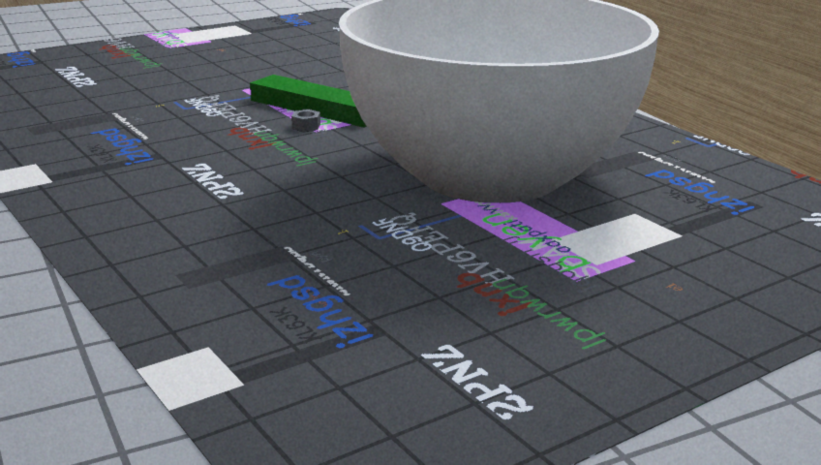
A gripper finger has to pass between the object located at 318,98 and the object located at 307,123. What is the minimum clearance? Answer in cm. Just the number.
1.2
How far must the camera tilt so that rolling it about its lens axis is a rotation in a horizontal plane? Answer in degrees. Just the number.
65
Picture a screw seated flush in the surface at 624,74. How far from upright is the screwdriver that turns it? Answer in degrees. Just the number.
88
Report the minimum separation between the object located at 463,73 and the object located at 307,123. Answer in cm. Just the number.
5.9
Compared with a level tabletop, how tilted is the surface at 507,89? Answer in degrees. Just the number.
87
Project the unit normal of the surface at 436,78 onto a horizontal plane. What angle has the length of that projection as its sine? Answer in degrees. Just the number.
88
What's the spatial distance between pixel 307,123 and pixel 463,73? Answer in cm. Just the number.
18.4
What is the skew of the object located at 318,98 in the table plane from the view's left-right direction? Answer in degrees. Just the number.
34
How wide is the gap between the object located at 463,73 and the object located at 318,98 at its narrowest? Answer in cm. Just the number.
4.2
